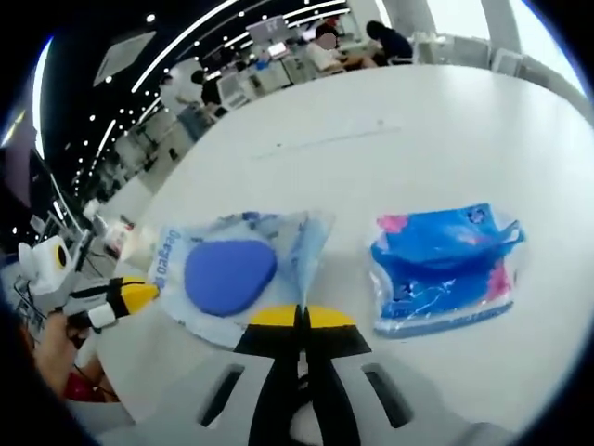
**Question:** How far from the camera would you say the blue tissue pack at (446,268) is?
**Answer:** 111 mm.

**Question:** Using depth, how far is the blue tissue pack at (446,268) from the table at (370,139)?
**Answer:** 231 mm.

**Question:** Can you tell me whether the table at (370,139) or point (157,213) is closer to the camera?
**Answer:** The table at (370,139).

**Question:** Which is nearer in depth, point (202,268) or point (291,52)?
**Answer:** Point (202,268).

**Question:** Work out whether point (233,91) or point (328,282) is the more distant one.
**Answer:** Point (233,91).

